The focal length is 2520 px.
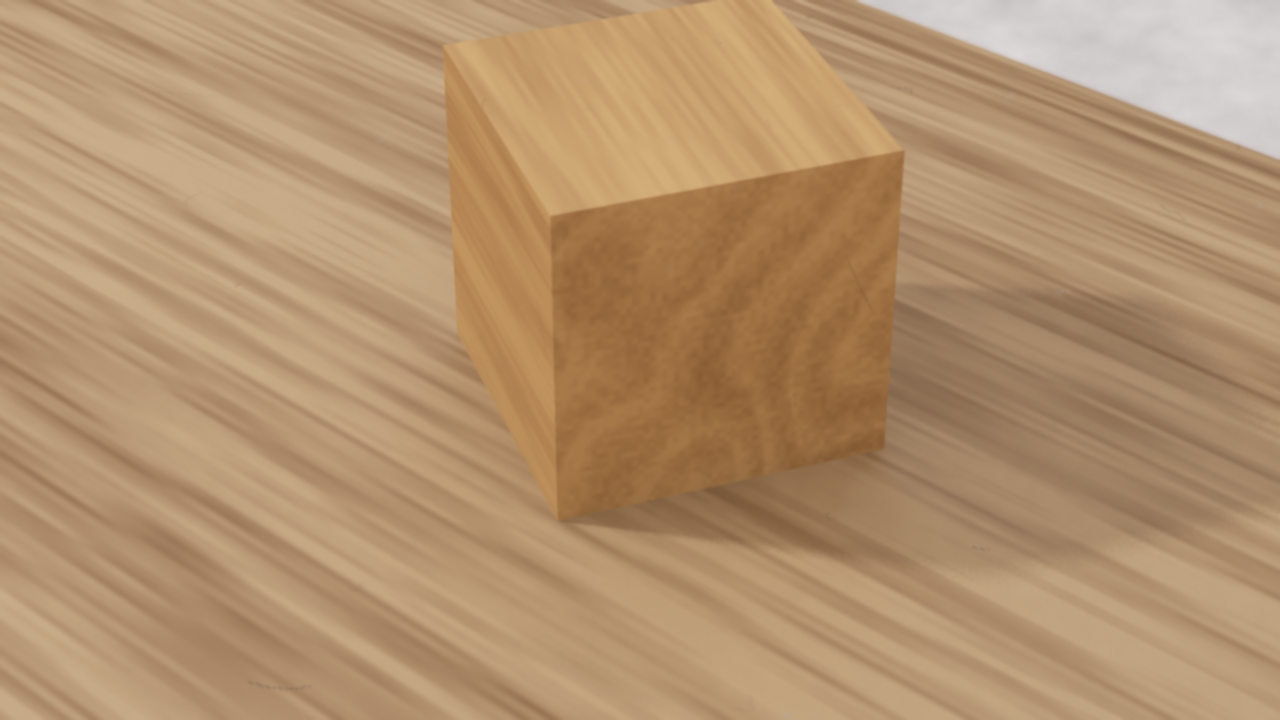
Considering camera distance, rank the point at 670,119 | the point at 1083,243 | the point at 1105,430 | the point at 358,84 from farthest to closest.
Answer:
the point at 358,84 → the point at 1083,243 → the point at 1105,430 → the point at 670,119

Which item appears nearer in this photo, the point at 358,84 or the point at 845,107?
the point at 845,107

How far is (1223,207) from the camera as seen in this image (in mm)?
505

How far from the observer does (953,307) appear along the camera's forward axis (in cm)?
47.5

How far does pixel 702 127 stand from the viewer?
1.347 ft

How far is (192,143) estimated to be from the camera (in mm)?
526

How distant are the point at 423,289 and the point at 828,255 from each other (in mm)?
100

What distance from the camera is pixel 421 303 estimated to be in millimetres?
476

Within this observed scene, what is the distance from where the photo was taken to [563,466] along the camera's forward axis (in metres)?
0.416

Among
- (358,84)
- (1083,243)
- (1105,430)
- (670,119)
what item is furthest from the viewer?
(358,84)

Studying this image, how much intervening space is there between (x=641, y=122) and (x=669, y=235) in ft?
0.080

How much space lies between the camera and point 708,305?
0.408 m

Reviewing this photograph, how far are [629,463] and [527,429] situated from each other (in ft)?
0.067

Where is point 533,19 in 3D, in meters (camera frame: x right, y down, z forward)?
(-0.024, -0.077, 0.572)

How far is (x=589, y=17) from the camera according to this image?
0.573 metres

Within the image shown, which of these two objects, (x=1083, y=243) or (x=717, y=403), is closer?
(x=717, y=403)

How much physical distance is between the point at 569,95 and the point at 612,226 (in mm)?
36

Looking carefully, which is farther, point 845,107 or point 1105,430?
point 1105,430

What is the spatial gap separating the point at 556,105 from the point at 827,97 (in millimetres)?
45

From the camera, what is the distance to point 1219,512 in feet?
1.390

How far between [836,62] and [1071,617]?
7.43 inches

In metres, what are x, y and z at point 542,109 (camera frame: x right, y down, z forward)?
(-0.016, -0.041, 0.415)

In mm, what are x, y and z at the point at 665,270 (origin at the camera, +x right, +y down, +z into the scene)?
(4, -14, 401)
